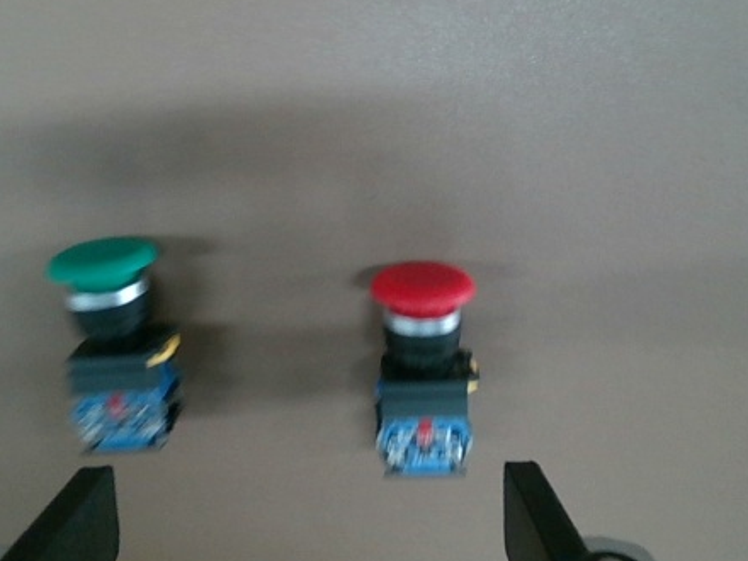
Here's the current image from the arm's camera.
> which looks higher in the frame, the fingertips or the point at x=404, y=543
The fingertips are higher in the frame.
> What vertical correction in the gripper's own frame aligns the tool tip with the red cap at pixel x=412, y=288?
In gripper coordinates, the vertical correction needed to align with the red cap at pixel x=412, y=288 is 3.0 cm up.
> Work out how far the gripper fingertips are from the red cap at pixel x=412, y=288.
The Euclidean distance from the gripper fingertips to the red cap at pixel x=412, y=288 is 10.0 cm.
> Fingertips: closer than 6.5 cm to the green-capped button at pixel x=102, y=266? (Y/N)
N
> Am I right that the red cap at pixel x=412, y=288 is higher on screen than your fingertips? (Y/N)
Y.
